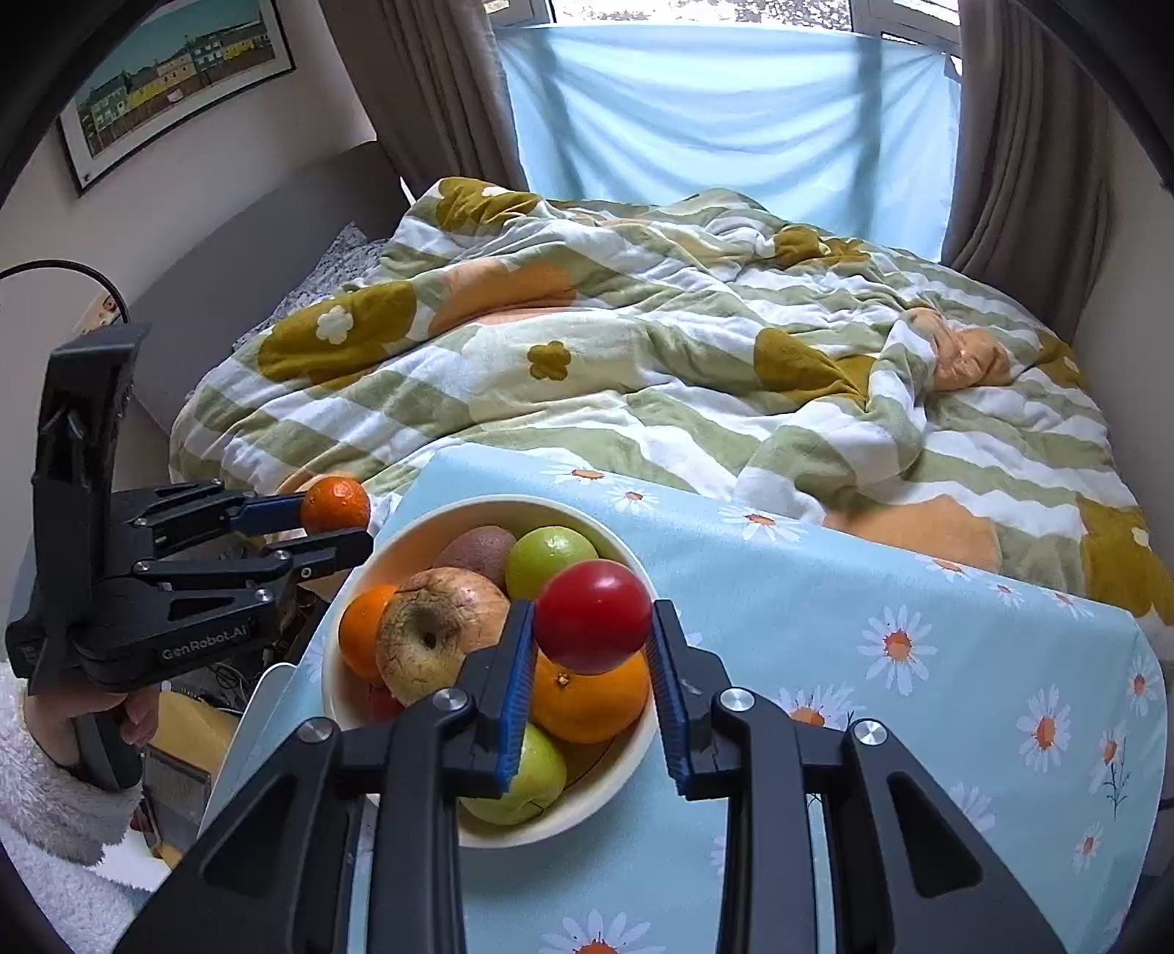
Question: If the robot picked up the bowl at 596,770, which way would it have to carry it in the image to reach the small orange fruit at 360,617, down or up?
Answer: up

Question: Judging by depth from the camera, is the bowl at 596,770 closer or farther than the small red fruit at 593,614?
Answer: farther

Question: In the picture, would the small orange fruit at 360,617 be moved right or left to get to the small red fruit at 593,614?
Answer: right

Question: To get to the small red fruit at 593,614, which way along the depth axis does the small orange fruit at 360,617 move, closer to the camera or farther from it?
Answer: closer

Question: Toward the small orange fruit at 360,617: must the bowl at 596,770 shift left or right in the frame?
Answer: left

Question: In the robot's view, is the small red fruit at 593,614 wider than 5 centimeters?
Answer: no

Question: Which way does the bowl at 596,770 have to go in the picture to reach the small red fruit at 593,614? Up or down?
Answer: up

